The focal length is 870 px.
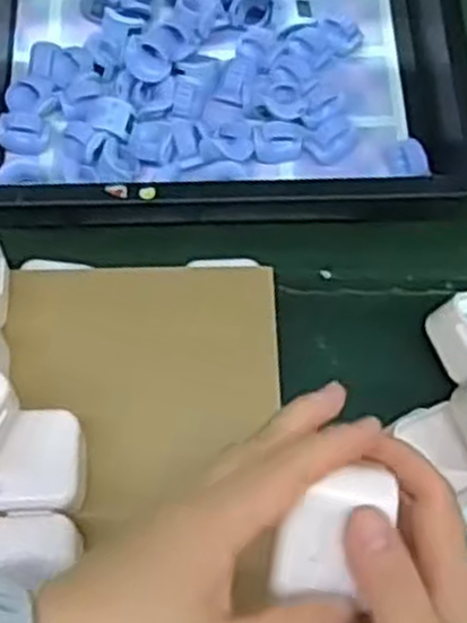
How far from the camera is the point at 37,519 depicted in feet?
1.557

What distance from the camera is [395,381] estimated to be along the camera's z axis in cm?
58.7

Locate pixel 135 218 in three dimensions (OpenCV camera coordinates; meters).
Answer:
(-0.071, -0.067, 0.621)

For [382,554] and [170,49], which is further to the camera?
[170,49]

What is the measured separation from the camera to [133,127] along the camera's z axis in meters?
0.644

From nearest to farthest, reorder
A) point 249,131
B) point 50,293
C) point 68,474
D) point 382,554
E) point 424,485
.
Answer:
point 382,554 < point 424,485 < point 68,474 < point 50,293 < point 249,131

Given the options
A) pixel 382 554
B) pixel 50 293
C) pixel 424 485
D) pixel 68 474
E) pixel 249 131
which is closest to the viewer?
pixel 382 554

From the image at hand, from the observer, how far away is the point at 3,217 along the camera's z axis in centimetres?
60.5

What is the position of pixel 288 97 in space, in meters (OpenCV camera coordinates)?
(0.041, -0.159, 0.640)

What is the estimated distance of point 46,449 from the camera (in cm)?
48.5

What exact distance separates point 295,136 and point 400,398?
0.676 ft

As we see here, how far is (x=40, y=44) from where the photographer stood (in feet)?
2.177

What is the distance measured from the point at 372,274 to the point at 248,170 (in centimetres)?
11.8

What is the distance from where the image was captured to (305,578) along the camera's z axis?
13.26 inches

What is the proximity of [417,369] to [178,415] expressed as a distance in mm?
178

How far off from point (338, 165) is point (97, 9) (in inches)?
9.33

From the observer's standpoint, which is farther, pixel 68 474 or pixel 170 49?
pixel 170 49

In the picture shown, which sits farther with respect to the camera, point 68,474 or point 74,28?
point 74,28

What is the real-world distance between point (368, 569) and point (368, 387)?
0.879 feet

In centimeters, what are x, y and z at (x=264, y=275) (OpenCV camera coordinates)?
(2.0, -2.4, 57.1)

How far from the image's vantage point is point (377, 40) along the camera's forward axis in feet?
2.295

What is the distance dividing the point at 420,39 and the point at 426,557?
47.1cm

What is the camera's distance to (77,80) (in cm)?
65.4
